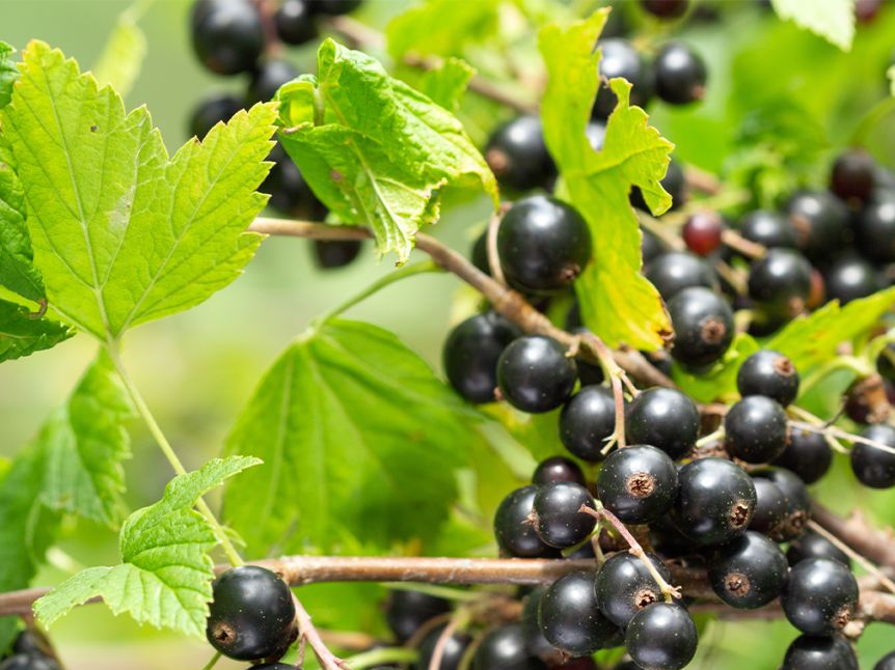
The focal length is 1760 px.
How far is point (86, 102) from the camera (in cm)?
20.1
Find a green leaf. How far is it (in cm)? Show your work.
Position in the image: (606, 185)
Edges: (574, 26), (638, 347)
Apparent size = sqrt((638 - 574)^2 + (347 - 26)^2) = 327 px
Physical size: about 4.2 cm
Distance = focal length * physical size / apparent size = 1760 * 4.2 / 327 = 22.6 cm
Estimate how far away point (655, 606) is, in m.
0.193
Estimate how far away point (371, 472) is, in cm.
25.3
